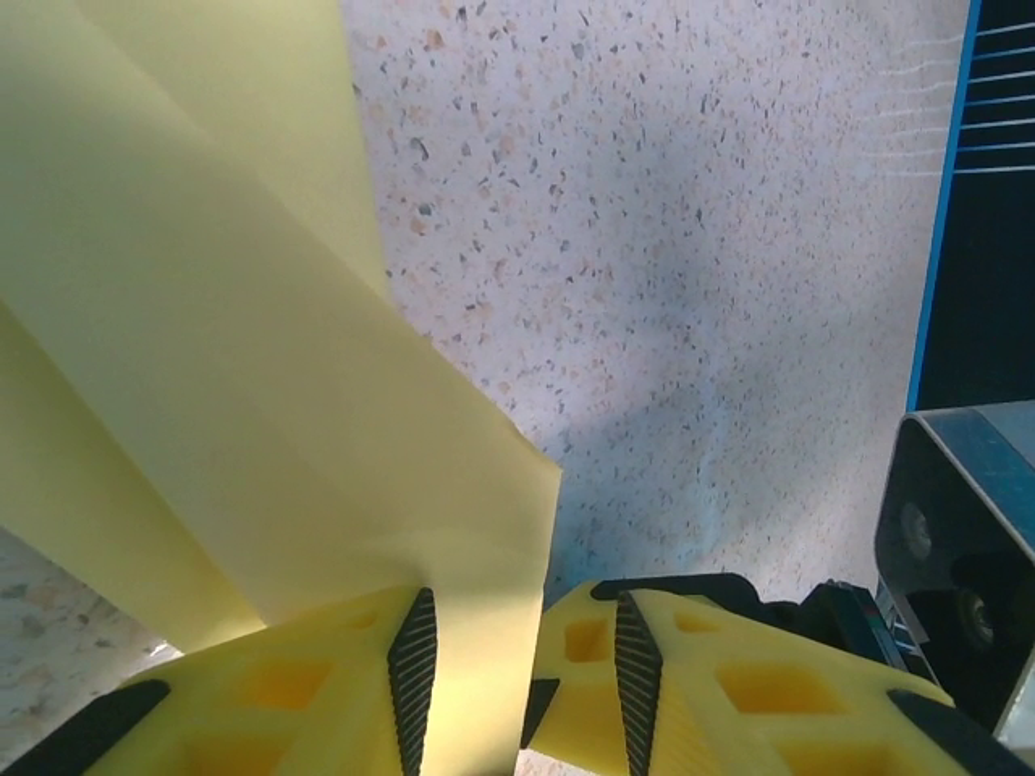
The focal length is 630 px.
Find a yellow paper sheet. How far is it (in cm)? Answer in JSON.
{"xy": [332, 461], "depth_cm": 9.4}
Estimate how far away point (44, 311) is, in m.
0.069
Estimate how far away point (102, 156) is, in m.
0.071
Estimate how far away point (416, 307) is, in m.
0.118
